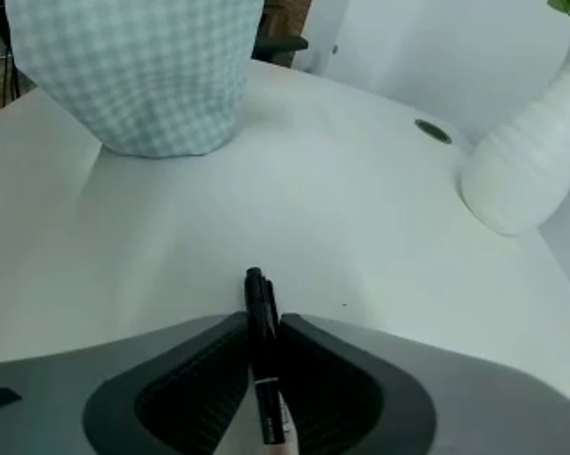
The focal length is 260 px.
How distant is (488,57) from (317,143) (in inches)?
19.72

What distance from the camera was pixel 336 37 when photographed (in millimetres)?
657

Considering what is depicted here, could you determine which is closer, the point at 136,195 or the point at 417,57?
the point at 136,195

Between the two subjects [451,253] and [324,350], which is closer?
[324,350]

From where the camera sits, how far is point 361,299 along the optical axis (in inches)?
5.83

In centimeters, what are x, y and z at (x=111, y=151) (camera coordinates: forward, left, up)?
(17.0, 13.0, 5.4)

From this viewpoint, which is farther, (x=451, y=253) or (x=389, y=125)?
(x=389, y=125)

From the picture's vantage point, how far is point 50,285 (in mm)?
105

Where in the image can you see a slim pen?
(259, 318)

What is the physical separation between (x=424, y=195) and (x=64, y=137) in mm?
325

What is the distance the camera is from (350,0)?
575mm

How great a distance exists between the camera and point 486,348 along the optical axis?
0.472ft

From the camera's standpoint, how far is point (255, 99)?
0.28 metres

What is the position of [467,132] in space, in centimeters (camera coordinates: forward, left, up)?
(48.6, -39.6, 19.1)

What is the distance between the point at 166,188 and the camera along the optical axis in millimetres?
163

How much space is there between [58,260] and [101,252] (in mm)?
24

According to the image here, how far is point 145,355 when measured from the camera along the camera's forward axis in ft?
0.24

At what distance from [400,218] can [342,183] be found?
0.180ft
